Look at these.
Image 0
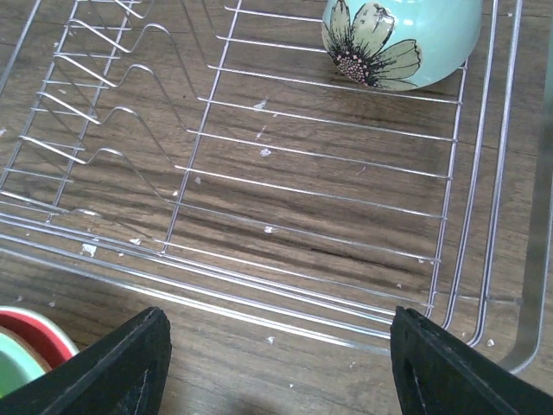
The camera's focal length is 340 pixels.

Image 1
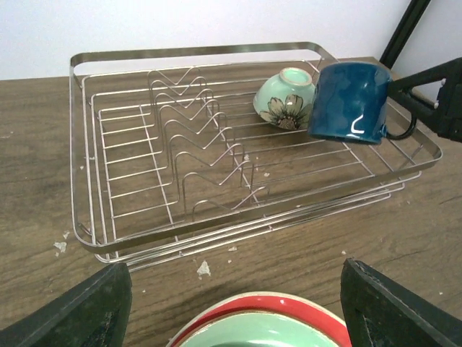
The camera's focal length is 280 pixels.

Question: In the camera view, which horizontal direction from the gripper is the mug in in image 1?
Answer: right

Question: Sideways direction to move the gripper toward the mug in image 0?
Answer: right

